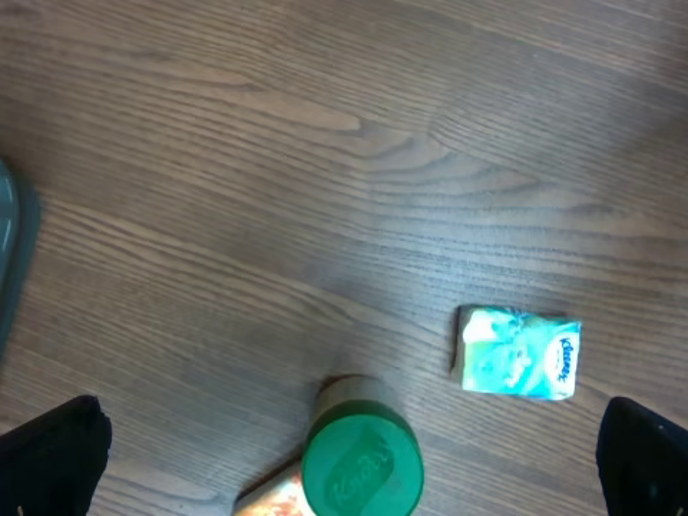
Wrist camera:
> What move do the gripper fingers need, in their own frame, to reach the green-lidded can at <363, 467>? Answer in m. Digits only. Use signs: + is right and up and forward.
(+0.016, -0.129, +0.096)
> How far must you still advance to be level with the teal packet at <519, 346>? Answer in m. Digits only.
0.170
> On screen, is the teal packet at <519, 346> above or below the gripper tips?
above
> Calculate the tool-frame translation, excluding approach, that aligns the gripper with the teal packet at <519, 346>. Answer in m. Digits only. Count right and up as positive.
(+0.118, -0.107)
